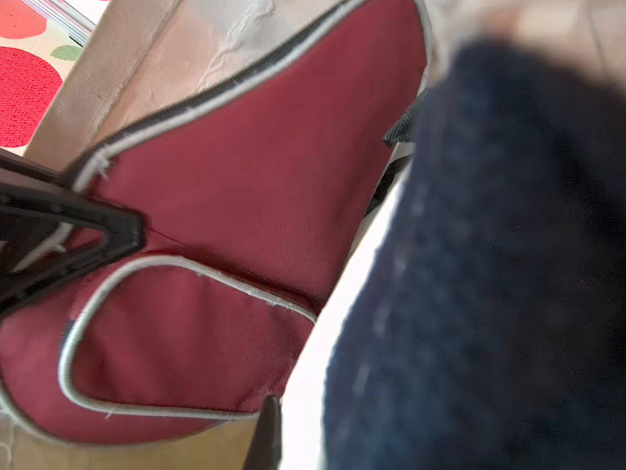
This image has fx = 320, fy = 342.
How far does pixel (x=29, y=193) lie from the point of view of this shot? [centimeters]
10

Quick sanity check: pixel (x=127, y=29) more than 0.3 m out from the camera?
No

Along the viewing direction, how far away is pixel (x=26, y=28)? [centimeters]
57

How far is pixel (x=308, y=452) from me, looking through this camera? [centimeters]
7

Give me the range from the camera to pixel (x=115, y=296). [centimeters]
13

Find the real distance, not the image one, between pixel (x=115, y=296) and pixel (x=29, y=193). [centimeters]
5

